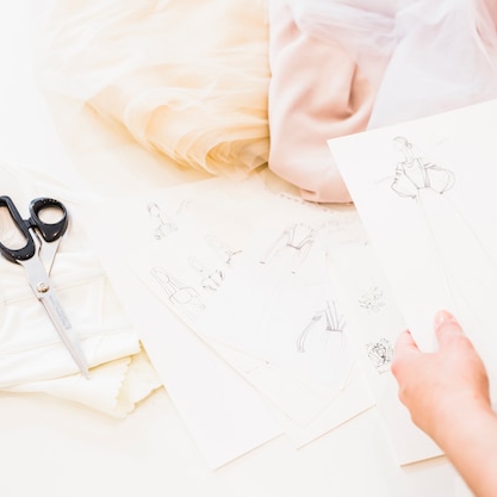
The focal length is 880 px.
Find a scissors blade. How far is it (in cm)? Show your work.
Pixel: (54, 310)
Opposite edges: (29, 259), (88, 378)
Size in pixels = sqrt((88 - 29)**2 + (378 - 259)**2) = 133 px
Physical size ~ 12.3 cm
Depth = focal length * physical size / size in pixels = 880 * 12.3 / 133 = 81.4 cm
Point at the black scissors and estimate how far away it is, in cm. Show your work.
Pixel: (37, 255)
Opposite edges: (4, 196), (87, 377)
Size in pixels = sqrt((87 - 4)**2 + (377 - 196)**2) = 199 px
Physical size ~ 19.2 cm
Depth = focal length * physical size / size in pixels = 880 * 19.2 / 199 = 84.9 cm
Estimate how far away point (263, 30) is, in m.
1.005
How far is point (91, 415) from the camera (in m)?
0.775
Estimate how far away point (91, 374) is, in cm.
78.5
